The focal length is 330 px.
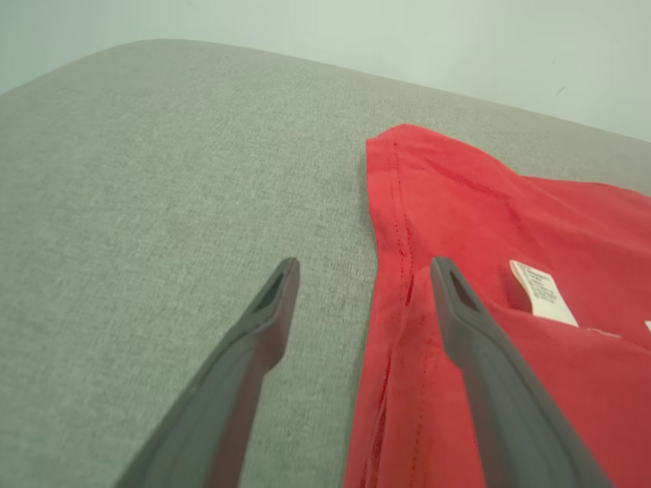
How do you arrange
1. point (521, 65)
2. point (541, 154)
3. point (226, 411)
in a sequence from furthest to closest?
point (521, 65), point (541, 154), point (226, 411)

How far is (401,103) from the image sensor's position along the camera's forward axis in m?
0.303

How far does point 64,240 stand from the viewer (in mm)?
164

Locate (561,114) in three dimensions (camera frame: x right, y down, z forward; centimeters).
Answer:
(38.9, -21.5, 50.6)

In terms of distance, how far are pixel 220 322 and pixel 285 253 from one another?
4.4cm

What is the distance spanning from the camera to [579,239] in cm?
17.1

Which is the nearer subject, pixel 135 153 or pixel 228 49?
pixel 135 153

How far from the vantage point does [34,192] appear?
0.610ft

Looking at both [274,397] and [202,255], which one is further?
[202,255]

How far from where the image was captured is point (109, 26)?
0.556m

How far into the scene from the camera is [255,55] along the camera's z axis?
37.2 cm

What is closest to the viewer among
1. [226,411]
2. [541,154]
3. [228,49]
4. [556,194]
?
[226,411]

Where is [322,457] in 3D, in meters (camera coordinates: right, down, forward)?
(-0.001, 0.074, 0.110)

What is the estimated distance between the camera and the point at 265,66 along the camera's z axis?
1.131 feet

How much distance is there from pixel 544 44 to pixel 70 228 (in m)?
0.603

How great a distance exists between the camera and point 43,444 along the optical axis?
0.111 metres

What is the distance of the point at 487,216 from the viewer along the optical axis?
184mm

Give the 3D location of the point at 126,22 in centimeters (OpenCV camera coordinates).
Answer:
(-31.2, -34.9, 55.0)

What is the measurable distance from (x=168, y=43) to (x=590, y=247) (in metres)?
0.437

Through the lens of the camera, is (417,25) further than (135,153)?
Yes

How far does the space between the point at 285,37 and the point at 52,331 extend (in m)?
0.530

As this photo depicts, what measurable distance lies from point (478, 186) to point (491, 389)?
16.4 cm

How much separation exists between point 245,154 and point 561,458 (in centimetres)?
21.1
